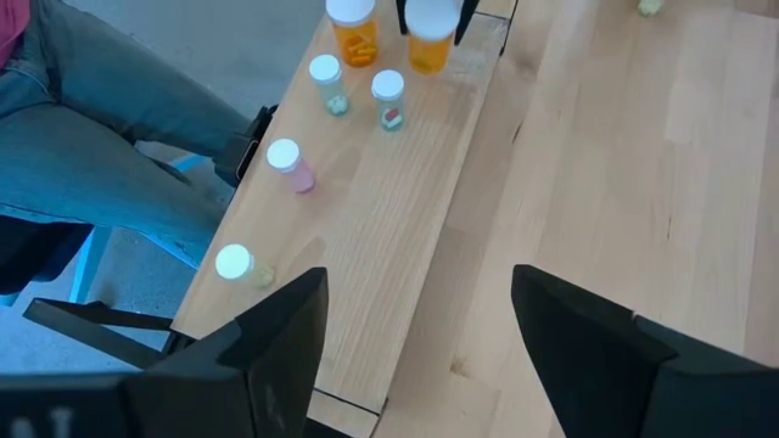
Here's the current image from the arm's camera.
the cap seen at 387,80 distance from viewpoint - 33 centimeters.
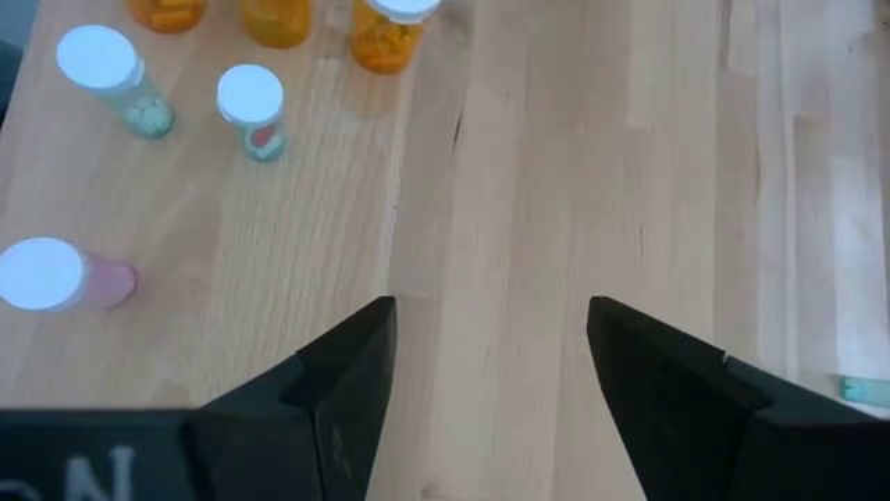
the white cap seen at 248,88 distance from viewpoint - 19 centimeters.
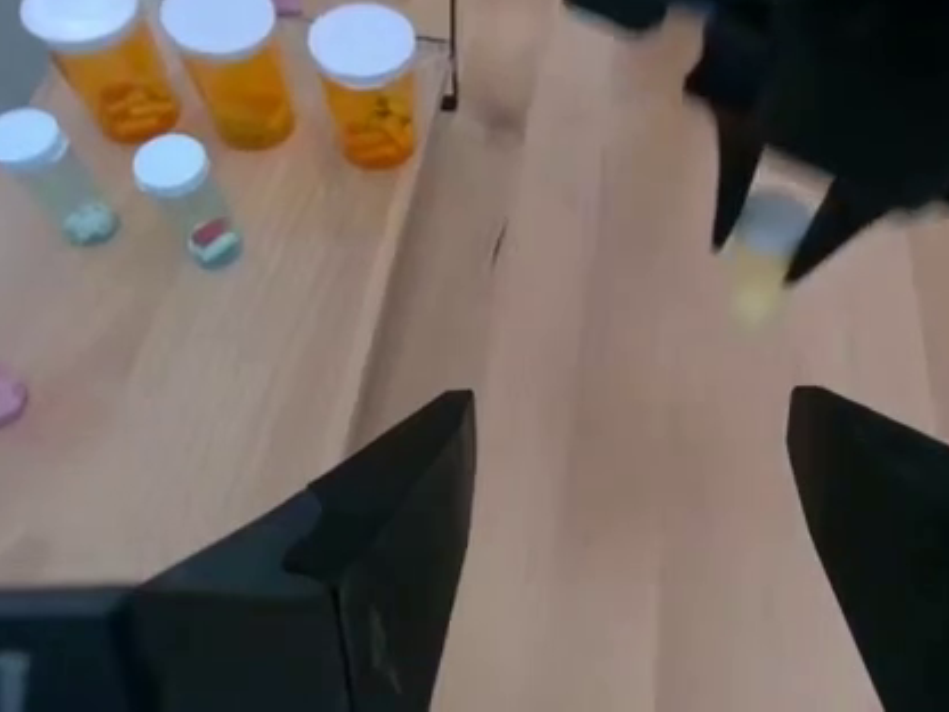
the yellow bottle seen at 220,19 distance from viewpoint - 31 centimeters.
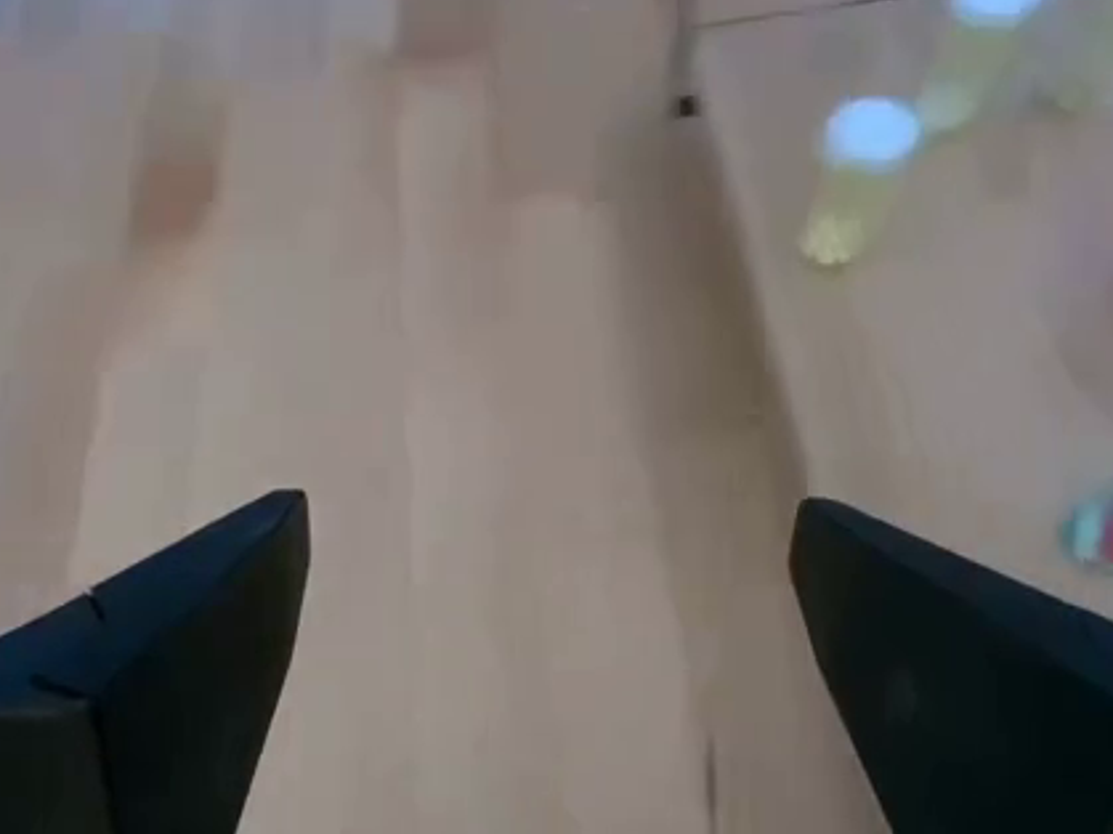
the small yellow bottle seen at 872,134 distance from viewpoint - 27 centimeters.
